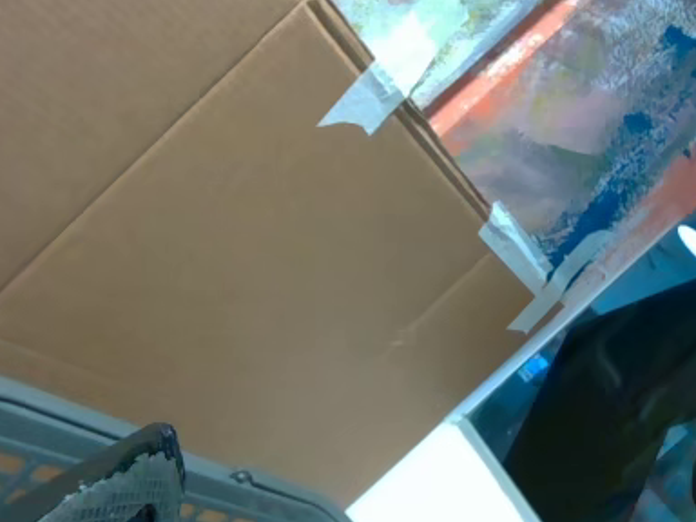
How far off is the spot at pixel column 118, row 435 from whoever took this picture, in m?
0.451 m.
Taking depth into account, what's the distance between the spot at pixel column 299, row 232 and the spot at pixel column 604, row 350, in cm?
64.1 cm.
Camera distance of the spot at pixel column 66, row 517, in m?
0.073 m.
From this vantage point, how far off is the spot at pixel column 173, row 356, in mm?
601 mm.
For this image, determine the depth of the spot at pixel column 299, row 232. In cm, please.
57.2 cm.
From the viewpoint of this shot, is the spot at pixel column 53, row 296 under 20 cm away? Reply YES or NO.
NO.
